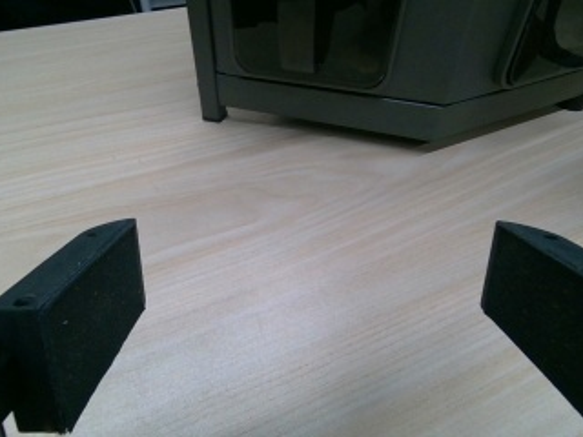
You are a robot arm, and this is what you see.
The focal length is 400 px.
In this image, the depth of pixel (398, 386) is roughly 4.6 in.
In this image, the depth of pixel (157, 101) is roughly 10.1 in.
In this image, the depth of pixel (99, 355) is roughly 2.9 in.
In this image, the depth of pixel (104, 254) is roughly 3.0 in.
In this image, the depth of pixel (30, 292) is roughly 2.5 in.
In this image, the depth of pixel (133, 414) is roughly 4.2 in.
